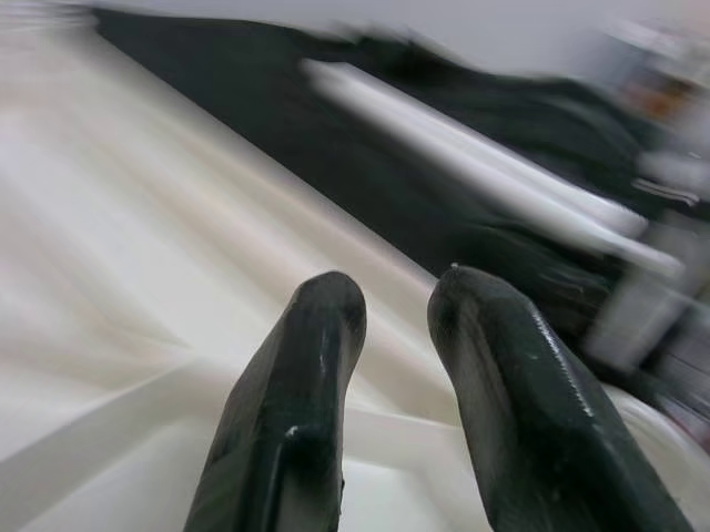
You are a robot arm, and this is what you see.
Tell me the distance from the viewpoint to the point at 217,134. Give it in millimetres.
299 millimetres.

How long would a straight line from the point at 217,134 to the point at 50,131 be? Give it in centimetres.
9.5 centimetres.

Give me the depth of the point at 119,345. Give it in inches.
6.3 inches.

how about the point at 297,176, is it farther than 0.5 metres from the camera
No.

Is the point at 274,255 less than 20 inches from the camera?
Yes.

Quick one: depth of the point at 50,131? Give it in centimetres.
25.8 centimetres.

